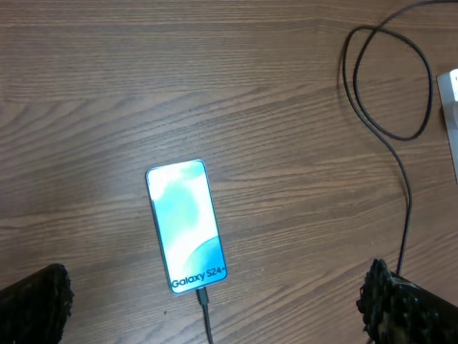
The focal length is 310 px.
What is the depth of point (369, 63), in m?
0.514
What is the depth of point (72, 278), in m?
0.352
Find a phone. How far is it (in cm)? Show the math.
Pixel: (177, 181)
Opposite edges: (174, 164), (199, 287)
Span in pixels = sqrt((199 - 174)**2 + (287 - 164)**2) = 126 px
True span ~ 15.7 cm
Depth = focal length * true span / span in pixels = 310 * 15.7 / 126 = 38.6 cm
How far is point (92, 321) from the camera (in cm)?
35.6
